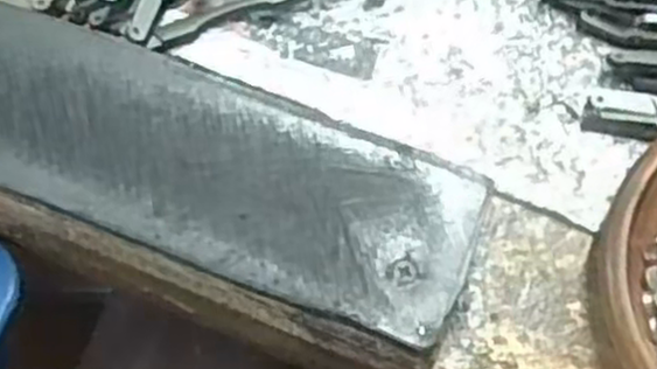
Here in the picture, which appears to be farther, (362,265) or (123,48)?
(123,48)

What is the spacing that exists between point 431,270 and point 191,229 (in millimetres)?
68

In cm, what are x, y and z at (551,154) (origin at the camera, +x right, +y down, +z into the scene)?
(6.7, -0.9, 27.9)

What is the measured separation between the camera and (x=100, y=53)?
27.0cm

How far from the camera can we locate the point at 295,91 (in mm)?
282

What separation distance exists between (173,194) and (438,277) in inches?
3.10

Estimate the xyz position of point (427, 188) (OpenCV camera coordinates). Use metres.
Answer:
(0.028, 0.001, 0.259)

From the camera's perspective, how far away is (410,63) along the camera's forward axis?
0.29 m

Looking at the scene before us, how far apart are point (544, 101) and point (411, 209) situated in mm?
65

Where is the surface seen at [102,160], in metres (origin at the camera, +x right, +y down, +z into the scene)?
(-0.067, -0.007, 0.253)

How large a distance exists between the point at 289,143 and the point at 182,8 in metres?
0.07

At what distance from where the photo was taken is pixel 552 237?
0.883 feet

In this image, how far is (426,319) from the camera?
0.793ft

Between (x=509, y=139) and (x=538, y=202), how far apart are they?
0.02m

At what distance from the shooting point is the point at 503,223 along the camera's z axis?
0.27 meters

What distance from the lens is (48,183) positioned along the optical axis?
0.25m

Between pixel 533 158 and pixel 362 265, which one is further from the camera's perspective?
pixel 533 158

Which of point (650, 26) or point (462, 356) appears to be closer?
point (462, 356)

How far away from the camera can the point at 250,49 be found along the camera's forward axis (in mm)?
289

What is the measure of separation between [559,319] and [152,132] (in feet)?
0.43

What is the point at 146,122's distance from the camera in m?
0.26
